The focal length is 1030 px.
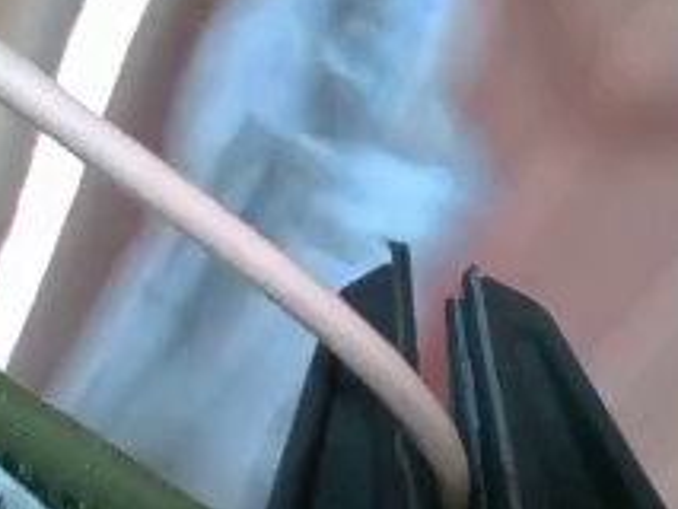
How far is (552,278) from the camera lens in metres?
0.558

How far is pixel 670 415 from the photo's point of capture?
0.569 m

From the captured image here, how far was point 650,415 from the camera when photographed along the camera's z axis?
0.574 meters

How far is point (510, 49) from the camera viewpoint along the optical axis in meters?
0.512
